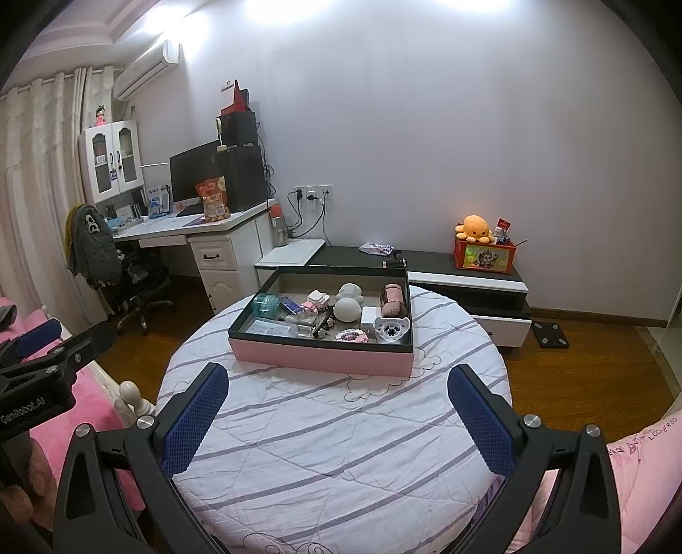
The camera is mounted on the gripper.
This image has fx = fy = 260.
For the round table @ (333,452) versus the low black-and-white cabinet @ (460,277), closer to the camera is the round table.
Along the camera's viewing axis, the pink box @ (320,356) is 36.7 centimeters out.
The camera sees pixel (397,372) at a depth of 35.6 centimeters.
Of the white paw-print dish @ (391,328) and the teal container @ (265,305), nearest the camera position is the white paw-print dish.
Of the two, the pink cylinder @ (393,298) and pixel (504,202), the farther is pixel (504,202).
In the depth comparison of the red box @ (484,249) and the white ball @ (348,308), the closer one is the white ball.
